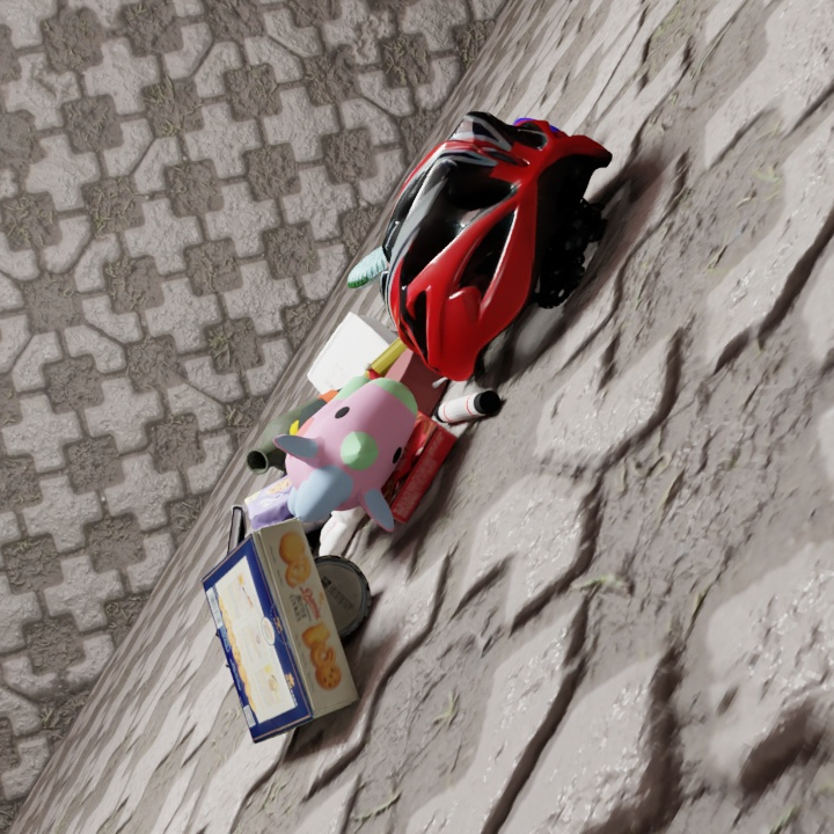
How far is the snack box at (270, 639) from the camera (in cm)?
82.7
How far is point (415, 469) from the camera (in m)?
0.966
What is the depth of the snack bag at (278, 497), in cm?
126.2
